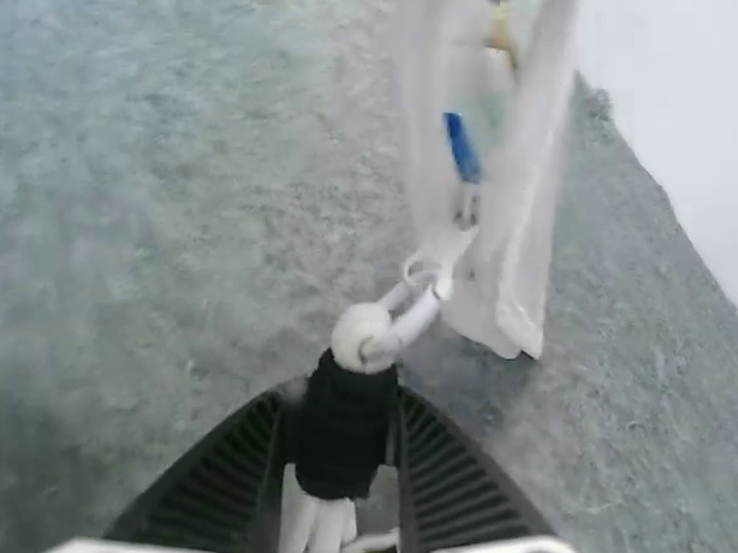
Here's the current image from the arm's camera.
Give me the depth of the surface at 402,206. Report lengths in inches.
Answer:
about 12.0 inches
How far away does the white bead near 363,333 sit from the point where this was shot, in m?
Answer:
about 0.119 meters
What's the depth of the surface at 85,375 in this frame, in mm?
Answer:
about 202 millimeters
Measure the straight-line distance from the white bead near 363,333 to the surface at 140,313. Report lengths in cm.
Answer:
about 13.6 centimeters
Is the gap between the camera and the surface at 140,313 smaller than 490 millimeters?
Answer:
yes
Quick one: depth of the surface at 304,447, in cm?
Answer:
about 11.9 centimeters
